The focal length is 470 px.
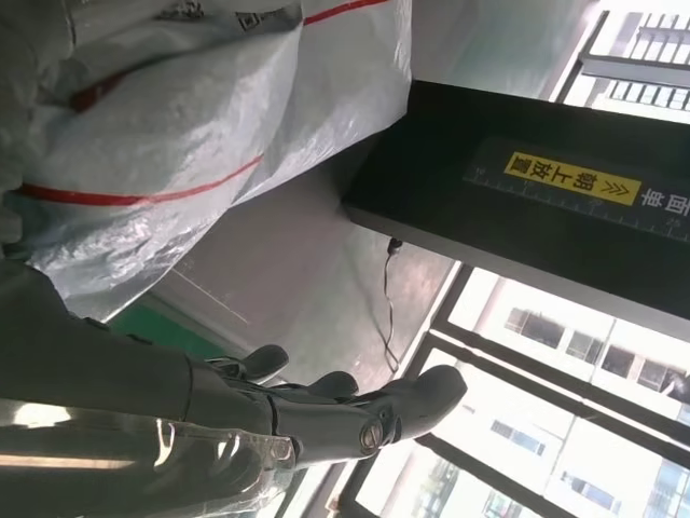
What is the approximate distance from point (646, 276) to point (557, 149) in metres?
0.104

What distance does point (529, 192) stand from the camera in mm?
311

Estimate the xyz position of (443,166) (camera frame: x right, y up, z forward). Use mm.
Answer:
(73, 68, 345)

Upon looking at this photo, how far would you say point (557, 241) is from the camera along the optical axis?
0.953 feet

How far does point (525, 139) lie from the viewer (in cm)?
33.0

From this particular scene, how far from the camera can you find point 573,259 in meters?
0.283

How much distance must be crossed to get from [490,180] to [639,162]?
0.091 m

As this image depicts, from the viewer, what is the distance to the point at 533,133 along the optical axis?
33.0 cm

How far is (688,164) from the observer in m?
0.281

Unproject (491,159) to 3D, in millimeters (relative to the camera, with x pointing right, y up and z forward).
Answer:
(104, 71, 333)

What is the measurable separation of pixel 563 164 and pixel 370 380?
0.415 metres

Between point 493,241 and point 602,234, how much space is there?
0.064 meters

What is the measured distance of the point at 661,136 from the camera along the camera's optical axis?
11.60 inches

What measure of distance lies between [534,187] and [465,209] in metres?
0.047

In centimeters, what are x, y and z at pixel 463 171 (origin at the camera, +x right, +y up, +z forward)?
(8.5, 6.3, 33.7)

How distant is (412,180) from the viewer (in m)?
0.350

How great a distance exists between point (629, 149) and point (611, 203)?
0.041 metres

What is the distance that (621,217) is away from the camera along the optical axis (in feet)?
0.926
